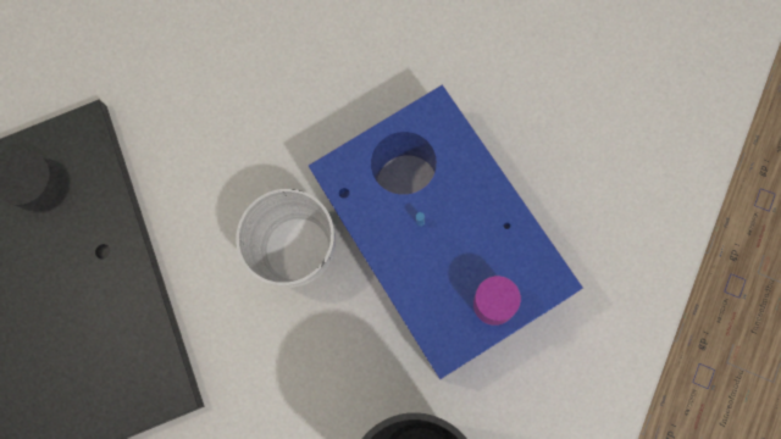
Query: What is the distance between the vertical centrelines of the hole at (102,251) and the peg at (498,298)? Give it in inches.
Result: 10 in
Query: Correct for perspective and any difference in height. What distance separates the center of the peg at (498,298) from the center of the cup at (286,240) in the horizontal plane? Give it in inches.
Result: 5 in
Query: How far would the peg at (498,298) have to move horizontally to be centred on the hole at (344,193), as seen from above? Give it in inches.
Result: 4 in
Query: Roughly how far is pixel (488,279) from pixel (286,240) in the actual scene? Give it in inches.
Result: 6 in
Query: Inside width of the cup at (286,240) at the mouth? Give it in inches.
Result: 2 in
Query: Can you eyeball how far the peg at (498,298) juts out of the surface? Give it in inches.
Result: 1 in
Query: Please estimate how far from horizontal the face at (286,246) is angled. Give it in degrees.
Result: 0 degrees
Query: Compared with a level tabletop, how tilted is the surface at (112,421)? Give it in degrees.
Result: 0 degrees
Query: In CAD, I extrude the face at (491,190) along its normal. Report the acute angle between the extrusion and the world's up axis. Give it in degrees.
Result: 0 degrees
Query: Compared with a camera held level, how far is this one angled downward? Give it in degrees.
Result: 76 degrees
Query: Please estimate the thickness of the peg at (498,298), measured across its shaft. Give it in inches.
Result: 1 in
